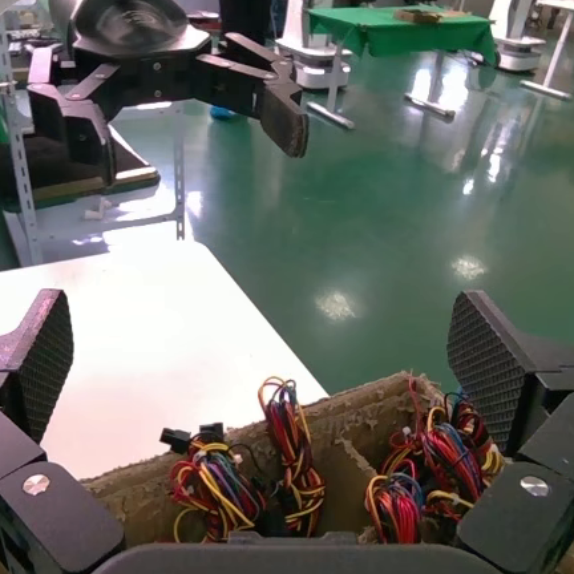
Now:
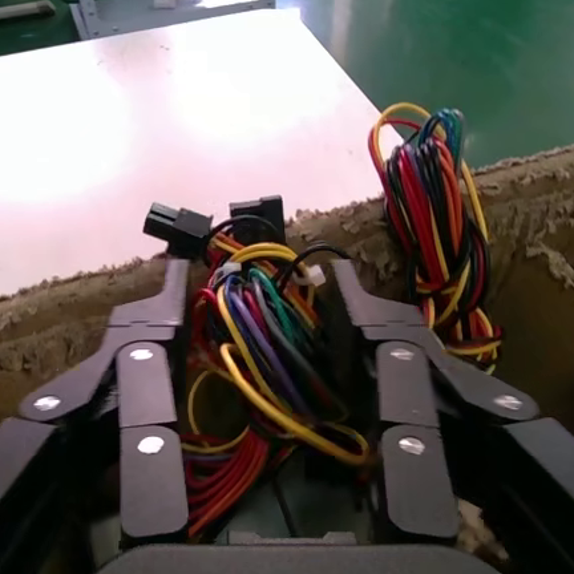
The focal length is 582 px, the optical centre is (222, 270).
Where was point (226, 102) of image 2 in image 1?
[158, 317]
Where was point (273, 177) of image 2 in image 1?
[196, 376]
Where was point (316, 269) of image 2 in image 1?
[237, 456]
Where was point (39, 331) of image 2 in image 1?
[112, 493]
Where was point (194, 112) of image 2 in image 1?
[134, 325]
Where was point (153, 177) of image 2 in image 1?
[106, 378]
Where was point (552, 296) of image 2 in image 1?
[347, 463]
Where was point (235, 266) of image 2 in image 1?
[203, 453]
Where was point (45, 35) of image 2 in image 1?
out of view
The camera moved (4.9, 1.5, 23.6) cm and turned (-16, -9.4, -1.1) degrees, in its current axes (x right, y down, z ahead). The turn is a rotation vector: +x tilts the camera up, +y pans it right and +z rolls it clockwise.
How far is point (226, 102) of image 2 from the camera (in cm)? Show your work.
Match in image 1: (158, 317)
Lens distortion: small
Without the rotation = (158, 317) rotated by (16, 9.4, 1.1) degrees = (255, 152)
Parallax in y = 152 - 102 = 50 px
Pixels from centre = 152 - 270 = -118 px
Depth = (focal length * move down - pixels from centre * move ahead) / parallax = (582 * 1.5 - (-118) * 23.6) / 50 = (873 - (-2784.8)) / 50 = 3657.8 / 50 = 73.2 cm
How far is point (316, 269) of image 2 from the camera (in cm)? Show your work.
Match in image 1: (237, 456)
Lens distortion: small
Without the rotation = (237, 456) rotated by (16, 9.4, 1.1) degrees = (329, 290)
Parallax in y = 290 - 269 = 21 px
Pixels from centre = 290 - 270 = 20 px
Depth = (focal length * move down - pixels from centre * move ahead) / parallax = (582 * 1.5 - 20 * 23.6) / 21 = (873 - 472) / 21 = 401 / 21 = 19.1 cm
